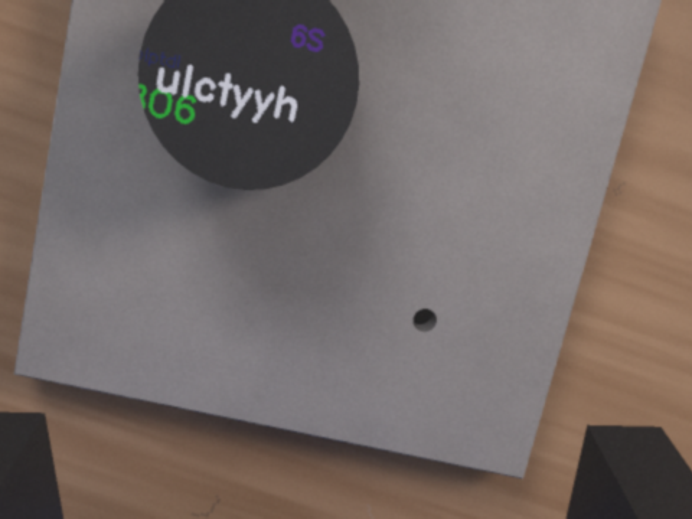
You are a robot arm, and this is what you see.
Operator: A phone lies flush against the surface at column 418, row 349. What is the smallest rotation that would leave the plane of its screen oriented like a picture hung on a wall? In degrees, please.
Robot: Approx. 90°.
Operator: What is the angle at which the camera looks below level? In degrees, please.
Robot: Approx. 80°.
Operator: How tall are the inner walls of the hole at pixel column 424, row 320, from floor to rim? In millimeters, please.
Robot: Approx. 6 mm.
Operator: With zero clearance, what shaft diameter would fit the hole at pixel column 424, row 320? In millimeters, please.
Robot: Approx. 5 mm.
